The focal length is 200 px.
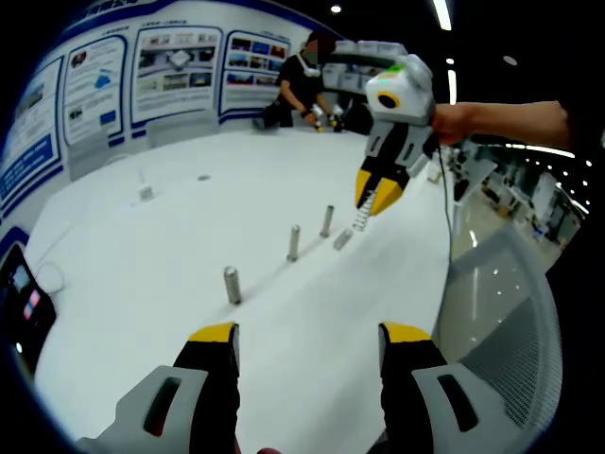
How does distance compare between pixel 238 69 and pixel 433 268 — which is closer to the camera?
pixel 433 268

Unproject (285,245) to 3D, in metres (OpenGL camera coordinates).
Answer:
(-0.033, -0.022, -0.318)

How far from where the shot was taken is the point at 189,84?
136.2 cm

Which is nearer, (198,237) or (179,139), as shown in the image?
(198,237)

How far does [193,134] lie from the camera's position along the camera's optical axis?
0.872m

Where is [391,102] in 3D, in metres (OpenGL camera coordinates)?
(0.094, 0.141, -0.172)

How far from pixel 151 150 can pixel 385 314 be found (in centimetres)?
107.2

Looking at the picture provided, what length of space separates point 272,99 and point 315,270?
2727mm

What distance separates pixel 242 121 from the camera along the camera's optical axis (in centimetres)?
214.5

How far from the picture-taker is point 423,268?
1.042 feet

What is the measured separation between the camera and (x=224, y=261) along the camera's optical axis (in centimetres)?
27.0

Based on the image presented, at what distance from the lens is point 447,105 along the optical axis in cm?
18.3

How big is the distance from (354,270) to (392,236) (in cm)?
14.5

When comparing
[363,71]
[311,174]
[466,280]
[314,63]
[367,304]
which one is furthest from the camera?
[363,71]

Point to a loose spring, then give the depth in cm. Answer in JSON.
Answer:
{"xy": [342, 239], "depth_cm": 34.2}

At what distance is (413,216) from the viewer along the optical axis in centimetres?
47.8

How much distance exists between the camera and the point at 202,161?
0.588 meters

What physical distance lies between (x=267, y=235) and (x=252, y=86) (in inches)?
96.91
